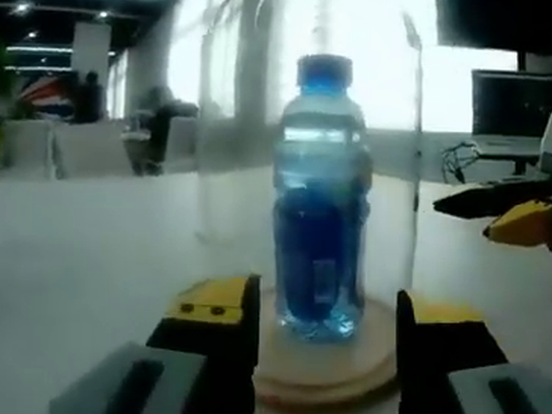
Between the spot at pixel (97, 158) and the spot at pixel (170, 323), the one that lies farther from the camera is the spot at pixel (97, 158).
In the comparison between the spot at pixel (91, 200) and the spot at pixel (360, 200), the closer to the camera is the spot at pixel (360, 200).
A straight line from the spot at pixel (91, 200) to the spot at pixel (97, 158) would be 636 mm long.
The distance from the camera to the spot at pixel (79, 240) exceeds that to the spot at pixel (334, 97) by 273 mm.
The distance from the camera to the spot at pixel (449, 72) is 1246 mm.
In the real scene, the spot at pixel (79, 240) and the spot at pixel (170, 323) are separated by 481 mm, point to point.
